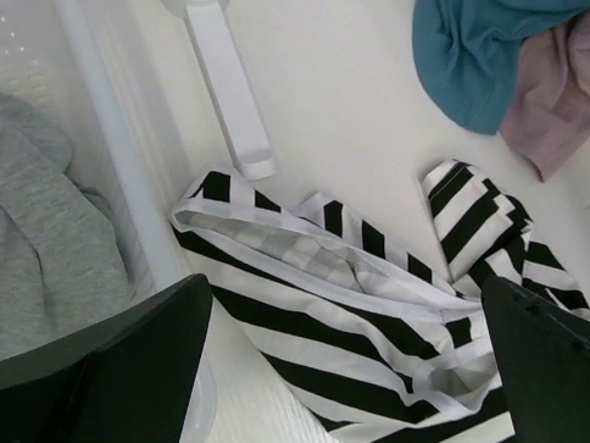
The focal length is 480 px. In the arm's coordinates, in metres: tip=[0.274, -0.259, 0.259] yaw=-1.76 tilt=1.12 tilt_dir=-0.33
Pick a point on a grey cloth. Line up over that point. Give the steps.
Grey cloth: at (44, 266)
Spot straight below the gripper: (269, 321)
Gap right in the image ~ -0.136 m
Gap up in the image ~ 0.024 m
Image right, in the arm's axes = (cos(yaw), sin(yaw)) = (cos(-1.76), sin(-1.76)) = (-0.188, -0.982)
Image up, in the arm's axes = (-sin(yaw), cos(yaw)) = (0.982, -0.188)
Move = gap right * image right + gap up * image up = -0.136 * (-0.188, -0.982) + 0.024 * (0.982, -0.188) = (0.049, 0.129) m
New position = tip + move = (0.274, -0.259) + (0.049, 0.129) = (0.323, -0.130) m
Length of the move = sqrt(0.049**2 + 0.129**2) = 0.138 m
Lined up before moving (within 0.02 m)? 0.138 >= 0.02, so no
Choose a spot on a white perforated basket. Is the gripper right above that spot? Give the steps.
White perforated basket: at (31, 46)
Spot straight below the gripper: (269, 321)
Gap right in the image ~ -0.192 m
Gap up in the image ~ 0.199 m
Image right, in the arm's axes = (cos(yaw), sin(yaw)) = (cos(-1.76), sin(-1.76)) = (-0.188, -0.982)
Image up, in the arm's axes = (-sin(yaw), cos(yaw)) = (0.982, -0.188)
Move = gap right * image right + gap up * image up = -0.192 * (-0.188, -0.982) + 0.199 * (0.982, -0.188) = (0.232, 0.151) m
New position = tip + move = (0.274, -0.259) + (0.232, 0.151) = (0.506, -0.108) m
Length of the move = sqrt(0.232**2 + 0.151**2) = 0.277 m
Lined up (within 0.02 m)? 0.277 >= 0.02, so no
